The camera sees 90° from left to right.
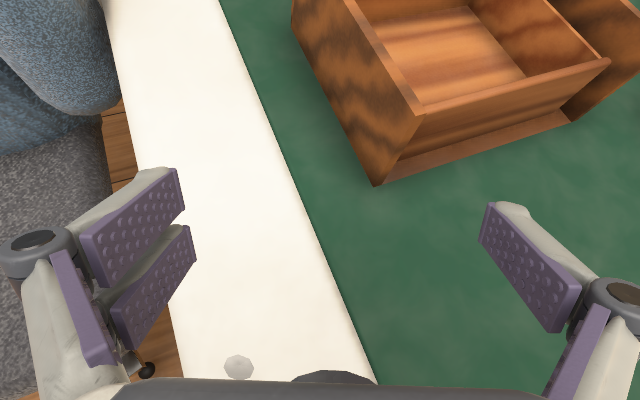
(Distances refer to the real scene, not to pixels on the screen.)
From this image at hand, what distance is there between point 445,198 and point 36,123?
0.537 meters

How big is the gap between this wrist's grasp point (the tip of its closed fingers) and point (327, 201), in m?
0.126

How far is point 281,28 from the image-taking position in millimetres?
336

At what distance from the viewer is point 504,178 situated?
0.949ft

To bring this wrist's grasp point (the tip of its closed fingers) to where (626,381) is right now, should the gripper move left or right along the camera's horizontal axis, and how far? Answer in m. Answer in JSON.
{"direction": "right", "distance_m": 0.058}

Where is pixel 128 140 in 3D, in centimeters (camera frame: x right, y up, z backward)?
(-66.7, 20.7, -111.8)

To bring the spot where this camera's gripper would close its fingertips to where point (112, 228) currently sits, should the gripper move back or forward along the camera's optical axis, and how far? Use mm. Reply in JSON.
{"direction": "back", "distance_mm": 43}

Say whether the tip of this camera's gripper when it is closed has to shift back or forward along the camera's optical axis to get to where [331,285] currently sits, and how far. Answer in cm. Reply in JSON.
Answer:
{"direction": "forward", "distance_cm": 10.7}

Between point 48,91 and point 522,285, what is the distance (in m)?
0.470

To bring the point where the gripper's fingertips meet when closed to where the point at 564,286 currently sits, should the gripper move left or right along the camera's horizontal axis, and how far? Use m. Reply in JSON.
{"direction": "right", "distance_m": 0.060}

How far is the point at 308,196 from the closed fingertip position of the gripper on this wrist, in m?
0.127

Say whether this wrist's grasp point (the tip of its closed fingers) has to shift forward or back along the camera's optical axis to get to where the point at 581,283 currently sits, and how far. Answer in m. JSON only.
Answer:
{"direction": "back", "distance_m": 0.044}

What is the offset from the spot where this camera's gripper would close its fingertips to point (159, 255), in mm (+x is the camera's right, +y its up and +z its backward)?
(-64, -13, 15)

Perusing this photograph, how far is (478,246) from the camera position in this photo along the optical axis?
10.16 inches

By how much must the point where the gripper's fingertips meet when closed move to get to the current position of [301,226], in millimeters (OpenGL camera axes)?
(-20, -13, -123)

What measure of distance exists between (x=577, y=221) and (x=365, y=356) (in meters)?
0.220

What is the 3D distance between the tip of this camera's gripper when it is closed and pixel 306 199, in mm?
126

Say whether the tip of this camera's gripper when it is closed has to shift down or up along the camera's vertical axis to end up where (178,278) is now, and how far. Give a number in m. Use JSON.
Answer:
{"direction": "down", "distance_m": 0.024}

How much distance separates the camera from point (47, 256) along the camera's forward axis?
76 mm

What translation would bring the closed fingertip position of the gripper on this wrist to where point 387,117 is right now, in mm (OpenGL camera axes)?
(40, 63, -82)
